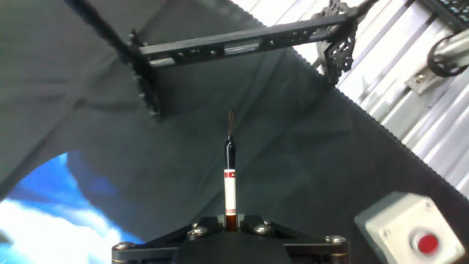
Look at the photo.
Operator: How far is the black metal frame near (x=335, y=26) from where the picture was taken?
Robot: Roughly 37.6 centimetres
